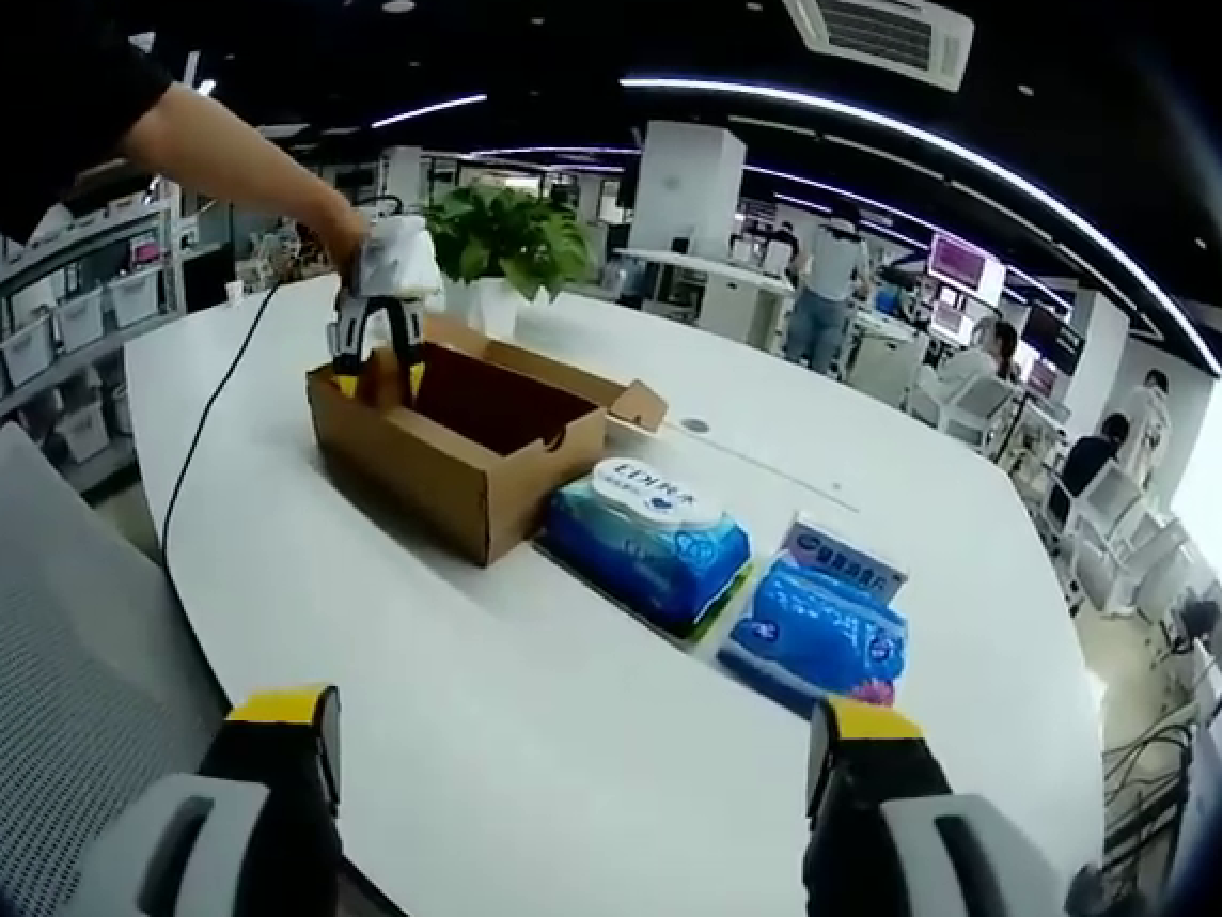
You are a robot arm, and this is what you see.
Q1. For which would a laser rangefinder at the camera measure a shorter light flight time: the blue tissue pack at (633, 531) or the plant?
A1. the blue tissue pack

Q2. Does reaching the blue tissue pack with the camera take a longer move than reaching the plant?
A2. no

